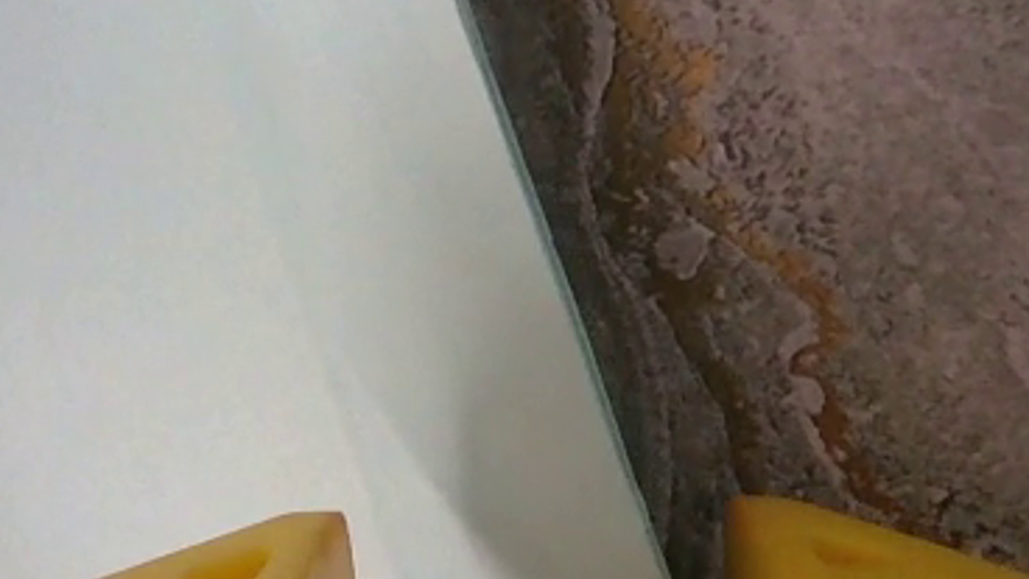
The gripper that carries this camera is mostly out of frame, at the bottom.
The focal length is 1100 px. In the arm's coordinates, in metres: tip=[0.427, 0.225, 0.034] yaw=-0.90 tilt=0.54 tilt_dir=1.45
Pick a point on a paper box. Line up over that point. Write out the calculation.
Paper box: at (146, 253)
Spot straight below the gripper: (589, 501)
Error right in the image ≈ -0.056 m
Error up in the image ≈ 0.021 m
Image right, in the arm's axes = (cos(yaw), sin(yaw)) = (cos(-0.90), sin(-0.90)) = (0.622, -0.783)
Image up, in the arm's axes = (-sin(yaw), cos(yaw)) = (0.783, 0.622)
Move = error right * image right + error up * image up = -0.056 * (0.622, -0.783) + 0.021 * (0.783, 0.622) = (-0.018, 0.057) m
Target = tip + move = (0.427, 0.225) + (-0.018, 0.057) = (0.409, 0.282) m
Distance to move = sqrt((-0.018)^2 + 0.057^2) = 0.060 m
Lined up to begin with (within 0.02 m)? 0.060 >= 0.02, so no
